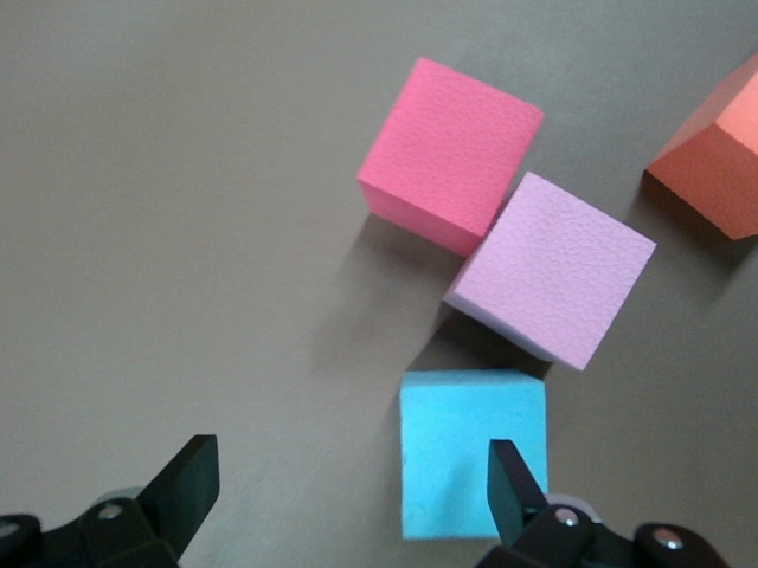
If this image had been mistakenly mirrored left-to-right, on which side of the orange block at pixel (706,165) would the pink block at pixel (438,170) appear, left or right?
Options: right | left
right
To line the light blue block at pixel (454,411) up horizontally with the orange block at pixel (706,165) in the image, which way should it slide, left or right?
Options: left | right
right
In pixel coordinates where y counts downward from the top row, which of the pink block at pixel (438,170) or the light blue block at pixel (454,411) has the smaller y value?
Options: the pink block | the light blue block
the pink block
